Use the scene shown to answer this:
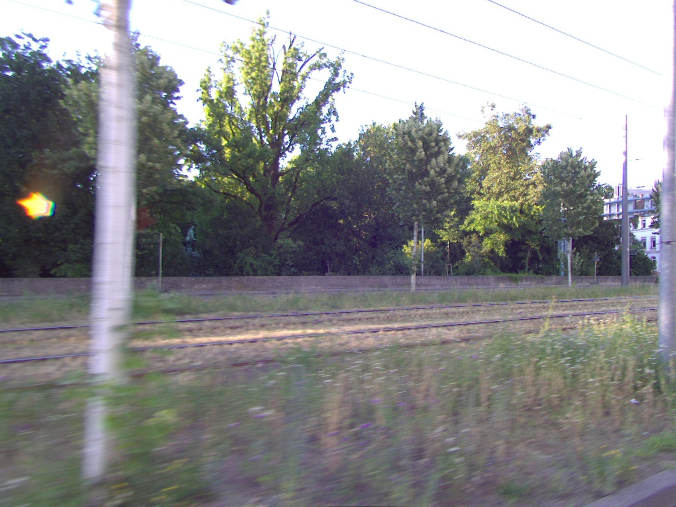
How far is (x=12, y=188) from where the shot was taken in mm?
20809

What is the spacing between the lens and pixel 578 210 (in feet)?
66.5

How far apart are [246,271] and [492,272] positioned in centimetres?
1947

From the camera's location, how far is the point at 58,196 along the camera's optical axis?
23.4 meters

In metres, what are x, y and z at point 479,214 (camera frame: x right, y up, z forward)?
(12.33, 3.26, 35.50)

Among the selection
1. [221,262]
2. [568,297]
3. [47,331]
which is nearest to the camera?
[47,331]

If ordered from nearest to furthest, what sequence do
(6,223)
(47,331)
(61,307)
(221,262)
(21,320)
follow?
(47,331)
(21,320)
(61,307)
(6,223)
(221,262)

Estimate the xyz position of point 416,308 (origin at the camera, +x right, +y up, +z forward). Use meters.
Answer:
(2.14, -1.42, 11.11)

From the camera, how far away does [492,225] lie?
3395 centimetres

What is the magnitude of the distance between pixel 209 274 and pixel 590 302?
18.6 meters

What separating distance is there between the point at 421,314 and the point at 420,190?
22.4ft

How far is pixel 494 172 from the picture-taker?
4037cm

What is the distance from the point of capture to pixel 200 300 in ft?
41.3

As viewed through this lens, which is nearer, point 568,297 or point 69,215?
point 568,297

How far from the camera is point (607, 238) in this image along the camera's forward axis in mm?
41674

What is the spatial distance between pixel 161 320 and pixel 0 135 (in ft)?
58.3

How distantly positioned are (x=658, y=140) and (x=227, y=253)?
23.5 metres

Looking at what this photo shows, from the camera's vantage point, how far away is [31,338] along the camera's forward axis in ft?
22.5

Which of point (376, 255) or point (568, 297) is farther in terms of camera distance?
point (376, 255)

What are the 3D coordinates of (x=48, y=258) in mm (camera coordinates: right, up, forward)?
(-14096, -253, 21372)

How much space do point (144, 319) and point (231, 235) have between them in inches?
634

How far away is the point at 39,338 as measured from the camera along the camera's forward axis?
6919mm
